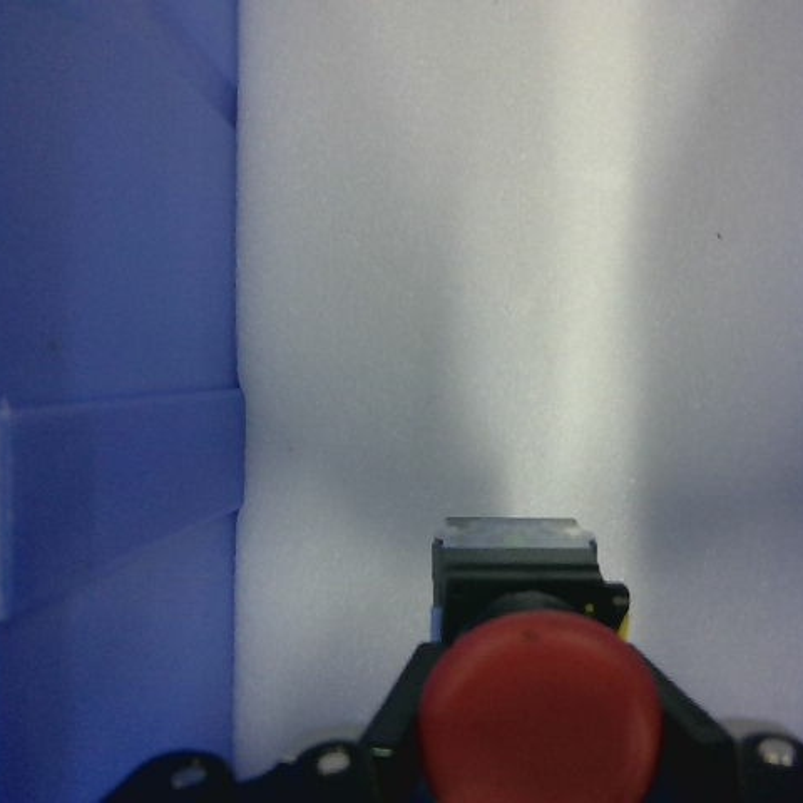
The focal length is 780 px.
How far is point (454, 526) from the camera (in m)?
0.185
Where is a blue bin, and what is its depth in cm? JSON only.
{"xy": [86, 405], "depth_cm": 13.4}
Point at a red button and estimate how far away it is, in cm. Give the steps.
Location: (539, 711)
Opposite edges: (422, 706), (658, 706)
Apparent size = 658 - 422 = 236 px
Physical size ~ 3.7 cm
Depth = focal length * physical size / apparent size = 780 * 3.7 / 236 = 12.2 cm
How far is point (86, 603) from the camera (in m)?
0.136
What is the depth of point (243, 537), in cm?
21.5
